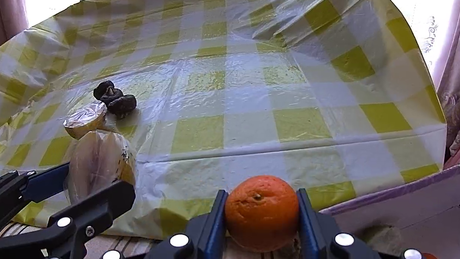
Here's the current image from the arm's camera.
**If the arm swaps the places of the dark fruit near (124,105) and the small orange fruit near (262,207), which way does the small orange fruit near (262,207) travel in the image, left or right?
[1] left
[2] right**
[1] left

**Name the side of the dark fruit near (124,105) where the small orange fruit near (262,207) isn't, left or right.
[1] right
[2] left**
[2] left

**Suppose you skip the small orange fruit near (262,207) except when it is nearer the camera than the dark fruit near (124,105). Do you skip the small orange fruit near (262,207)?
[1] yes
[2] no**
[2] no

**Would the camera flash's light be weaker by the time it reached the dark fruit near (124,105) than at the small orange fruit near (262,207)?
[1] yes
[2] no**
[1] yes

